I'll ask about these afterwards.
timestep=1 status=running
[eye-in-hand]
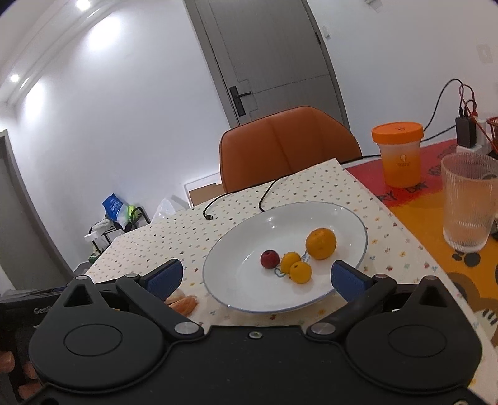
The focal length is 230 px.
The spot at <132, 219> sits 176 centimeters from the camera.
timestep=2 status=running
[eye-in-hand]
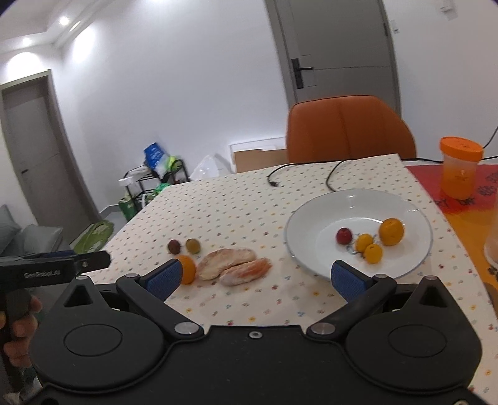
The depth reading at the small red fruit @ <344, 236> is 31 centimeters.
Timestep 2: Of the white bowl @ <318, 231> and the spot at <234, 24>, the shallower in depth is the white bowl @ <318, 231>.
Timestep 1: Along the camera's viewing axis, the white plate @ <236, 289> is 27 centimeters out.
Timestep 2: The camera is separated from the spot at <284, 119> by 171 centimeters.
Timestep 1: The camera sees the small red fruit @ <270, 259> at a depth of 29 centimeters.
